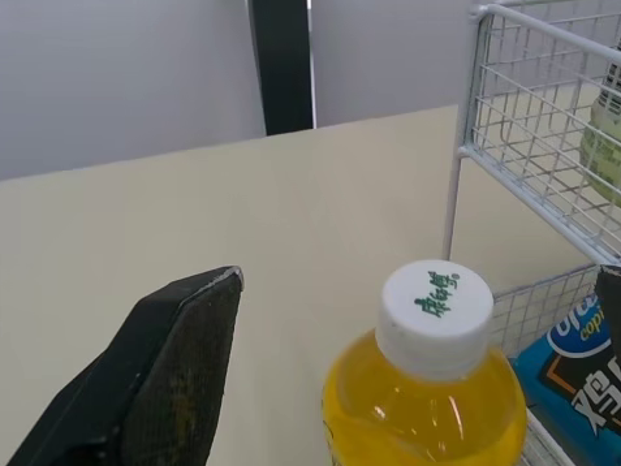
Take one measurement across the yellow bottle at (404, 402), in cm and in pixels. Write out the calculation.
Actual size ≈ 6.0 cm
Opposite edges: (323, 402), (524, 402)
Apparent size = 524 - 323 = 201 px
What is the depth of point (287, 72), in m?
0.66
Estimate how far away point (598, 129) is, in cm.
17.3
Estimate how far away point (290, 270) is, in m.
0.38
